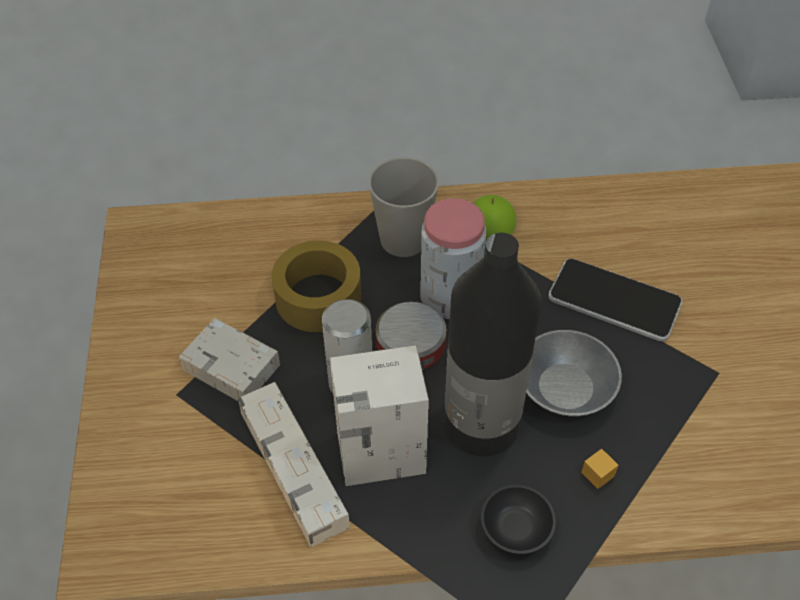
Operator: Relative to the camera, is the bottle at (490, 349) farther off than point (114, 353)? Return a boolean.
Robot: False
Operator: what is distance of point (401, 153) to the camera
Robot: 2.33 metres
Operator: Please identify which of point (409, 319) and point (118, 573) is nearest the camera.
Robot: Point (118, 573)
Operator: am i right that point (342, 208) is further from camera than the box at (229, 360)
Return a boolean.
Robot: True
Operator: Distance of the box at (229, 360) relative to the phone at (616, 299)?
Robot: 0.49 metres
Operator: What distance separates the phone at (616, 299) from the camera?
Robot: 1.25 metres
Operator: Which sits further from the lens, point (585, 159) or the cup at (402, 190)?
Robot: Point (585, 159)
